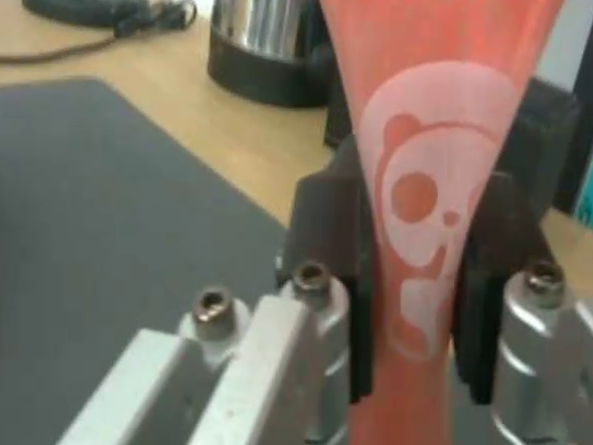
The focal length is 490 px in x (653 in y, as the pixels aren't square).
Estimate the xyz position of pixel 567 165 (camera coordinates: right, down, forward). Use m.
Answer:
(0.340, -0.053, 0.573)

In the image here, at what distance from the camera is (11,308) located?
256 millimetres

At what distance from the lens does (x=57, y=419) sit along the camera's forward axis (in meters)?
0.21

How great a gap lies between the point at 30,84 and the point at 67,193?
0.17 meters

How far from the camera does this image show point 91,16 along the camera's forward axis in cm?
61.9

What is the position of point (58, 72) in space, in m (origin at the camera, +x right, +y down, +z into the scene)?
(-0.229, -0.111, 0.502)

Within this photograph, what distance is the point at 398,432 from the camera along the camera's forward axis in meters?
0.12

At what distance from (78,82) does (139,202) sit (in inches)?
7.64

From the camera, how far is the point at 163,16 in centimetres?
67.1

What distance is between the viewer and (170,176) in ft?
1.24

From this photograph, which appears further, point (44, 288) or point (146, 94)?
point (146, 94)

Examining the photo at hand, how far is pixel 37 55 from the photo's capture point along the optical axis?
50.7 centimetres

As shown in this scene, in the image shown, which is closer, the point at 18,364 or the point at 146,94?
the point at 18,364

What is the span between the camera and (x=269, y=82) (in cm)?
53.2

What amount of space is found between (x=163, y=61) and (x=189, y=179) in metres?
0.24

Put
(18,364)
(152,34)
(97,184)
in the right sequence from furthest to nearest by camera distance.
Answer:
(152,34), (97,184), (18,364)

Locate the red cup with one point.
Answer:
(437, 11)

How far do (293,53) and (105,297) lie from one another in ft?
1.04
